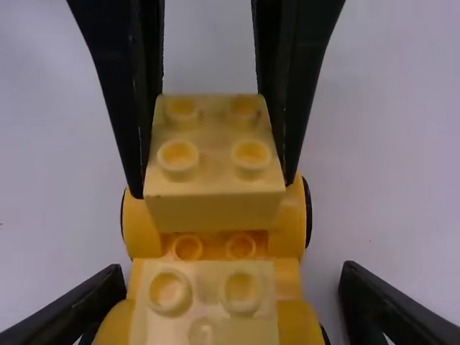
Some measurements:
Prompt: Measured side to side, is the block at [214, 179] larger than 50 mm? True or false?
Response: false

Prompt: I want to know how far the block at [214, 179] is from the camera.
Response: approx. 6.5 cm

